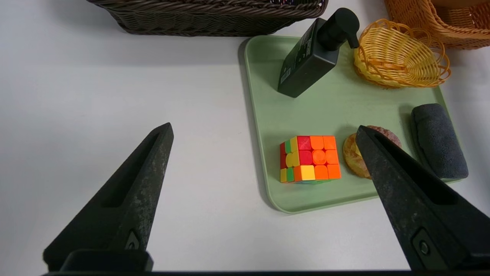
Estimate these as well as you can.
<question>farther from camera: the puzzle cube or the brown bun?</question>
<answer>The brown bun, I'd say.</answer>
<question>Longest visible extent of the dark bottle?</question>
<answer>close to 13.6 cm</answer>
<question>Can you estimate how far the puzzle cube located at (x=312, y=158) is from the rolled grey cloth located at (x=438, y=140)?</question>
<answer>I'd say 24.0 cm.</answer>
